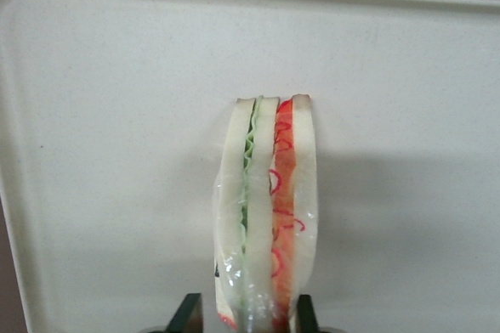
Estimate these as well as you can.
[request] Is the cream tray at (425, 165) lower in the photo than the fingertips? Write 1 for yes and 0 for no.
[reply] 0
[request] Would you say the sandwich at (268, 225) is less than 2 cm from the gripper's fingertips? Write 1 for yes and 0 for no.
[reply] 0
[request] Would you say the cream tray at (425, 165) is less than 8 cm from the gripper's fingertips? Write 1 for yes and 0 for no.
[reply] 0
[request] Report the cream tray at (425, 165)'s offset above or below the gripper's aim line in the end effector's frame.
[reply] up 6.8 cm
